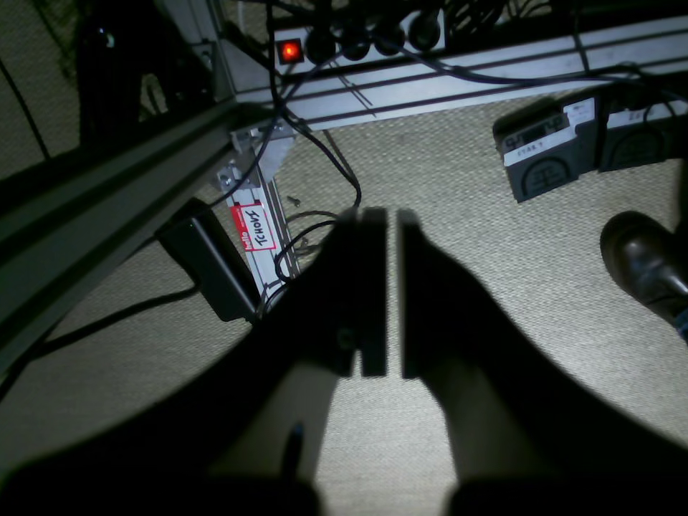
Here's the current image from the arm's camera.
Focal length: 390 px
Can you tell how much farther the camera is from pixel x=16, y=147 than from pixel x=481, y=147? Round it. 19 cm.
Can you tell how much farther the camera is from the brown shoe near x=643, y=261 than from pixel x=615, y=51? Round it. 17 cm.
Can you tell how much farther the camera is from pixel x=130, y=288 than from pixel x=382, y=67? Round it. 38 cm.
